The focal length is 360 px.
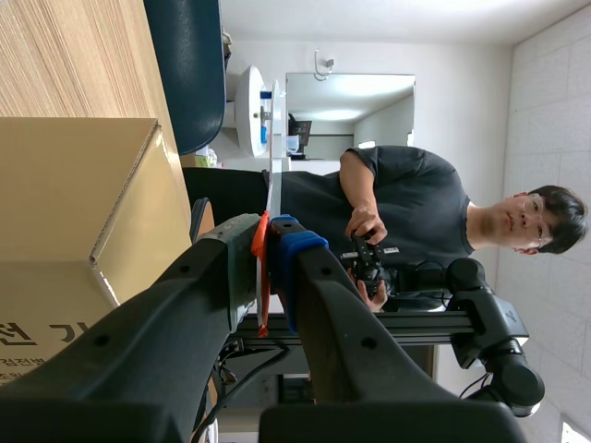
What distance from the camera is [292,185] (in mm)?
988

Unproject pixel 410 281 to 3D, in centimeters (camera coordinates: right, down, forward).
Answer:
(31.4, 17.8, 103.9)

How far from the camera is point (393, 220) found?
40.32 inches

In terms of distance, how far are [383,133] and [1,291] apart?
3.19m

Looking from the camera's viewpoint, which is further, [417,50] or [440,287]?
[417,50]

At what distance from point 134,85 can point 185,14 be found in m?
0.15

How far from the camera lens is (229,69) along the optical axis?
260.2cm

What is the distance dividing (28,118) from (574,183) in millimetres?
2565

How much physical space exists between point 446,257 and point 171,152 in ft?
2.79

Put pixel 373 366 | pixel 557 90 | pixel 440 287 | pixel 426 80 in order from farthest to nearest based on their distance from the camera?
pixel 426 80 > pixel 557 90 > pixel 440 287 > pixel 373 366

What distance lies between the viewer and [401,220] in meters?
1.02

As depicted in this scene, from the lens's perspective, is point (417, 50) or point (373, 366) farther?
point (417, 50)

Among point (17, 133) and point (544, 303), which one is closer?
point (17, 133)

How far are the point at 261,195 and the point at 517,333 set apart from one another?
71.9 centimetres

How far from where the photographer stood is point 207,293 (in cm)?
8.8

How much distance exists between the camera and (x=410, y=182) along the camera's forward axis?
1.03 m

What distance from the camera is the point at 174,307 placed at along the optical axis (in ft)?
0.24

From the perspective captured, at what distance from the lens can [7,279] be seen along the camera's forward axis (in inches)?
5.15

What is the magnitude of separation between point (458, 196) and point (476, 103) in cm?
190.1

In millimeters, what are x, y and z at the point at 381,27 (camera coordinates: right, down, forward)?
(524, -1248, 2328)

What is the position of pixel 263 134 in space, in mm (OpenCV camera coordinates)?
(-270, -610, 2599)

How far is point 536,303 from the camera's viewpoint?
94.69 inches

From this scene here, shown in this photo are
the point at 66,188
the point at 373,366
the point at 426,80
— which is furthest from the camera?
the point at 426,80
